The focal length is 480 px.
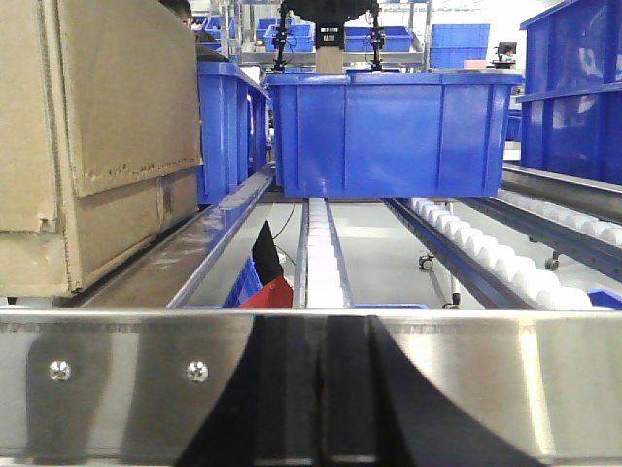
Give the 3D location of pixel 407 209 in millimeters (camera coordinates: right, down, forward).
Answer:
(142, -12, 705)

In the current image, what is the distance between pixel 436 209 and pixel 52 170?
0.48m

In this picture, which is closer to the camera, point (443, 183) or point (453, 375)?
point (453, 375)

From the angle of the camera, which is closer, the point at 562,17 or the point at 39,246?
the point at 39,246

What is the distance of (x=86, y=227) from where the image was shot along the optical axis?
0.29m

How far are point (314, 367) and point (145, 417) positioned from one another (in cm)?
15.6

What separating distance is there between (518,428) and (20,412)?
0.711 feet

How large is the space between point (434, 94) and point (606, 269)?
31.7 cm

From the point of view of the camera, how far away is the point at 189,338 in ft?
0.71

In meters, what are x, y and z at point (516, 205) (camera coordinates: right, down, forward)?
(0.277, -0.016, 0.651)

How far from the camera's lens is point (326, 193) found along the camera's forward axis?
704mm

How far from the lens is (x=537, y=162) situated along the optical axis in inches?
35.14

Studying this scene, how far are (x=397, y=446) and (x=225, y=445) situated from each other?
0.03m

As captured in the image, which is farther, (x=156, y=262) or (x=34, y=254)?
(x=156, y=262)

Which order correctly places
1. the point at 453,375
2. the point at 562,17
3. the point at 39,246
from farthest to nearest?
the point at 562,17, the point at 39,246, the point at 453,375

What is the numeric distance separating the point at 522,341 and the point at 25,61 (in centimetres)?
28.0

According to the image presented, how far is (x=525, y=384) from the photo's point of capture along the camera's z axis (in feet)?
0.69

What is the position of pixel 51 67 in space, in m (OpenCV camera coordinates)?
(-0.137, -0.080, 0.258)

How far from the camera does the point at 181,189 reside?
491 millimetres

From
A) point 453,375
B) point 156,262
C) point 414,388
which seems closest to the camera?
point 414,388

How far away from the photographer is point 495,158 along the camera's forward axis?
69.0cm

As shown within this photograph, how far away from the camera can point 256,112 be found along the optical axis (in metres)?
0.88

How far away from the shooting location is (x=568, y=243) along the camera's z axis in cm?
56.0
